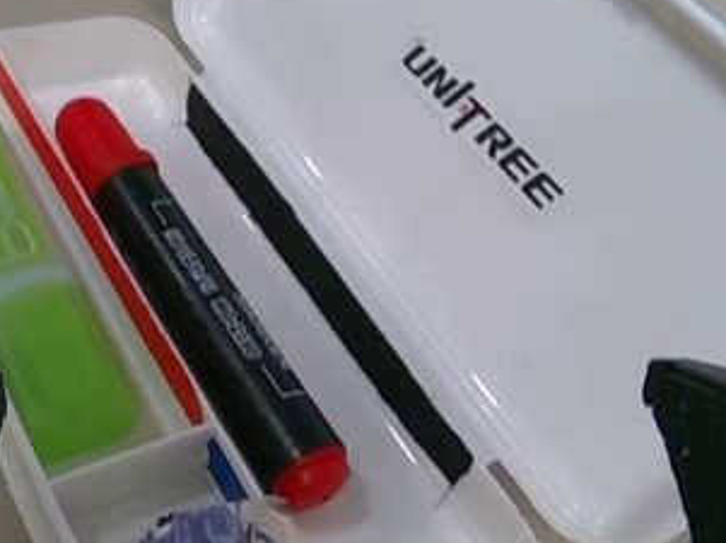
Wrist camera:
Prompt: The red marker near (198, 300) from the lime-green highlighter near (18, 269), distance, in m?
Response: 0.042 m

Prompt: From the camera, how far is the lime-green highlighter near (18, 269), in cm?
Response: 21.7 cm

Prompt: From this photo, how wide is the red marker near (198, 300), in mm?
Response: 18 mm

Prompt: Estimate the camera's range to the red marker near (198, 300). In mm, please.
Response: 218 mm

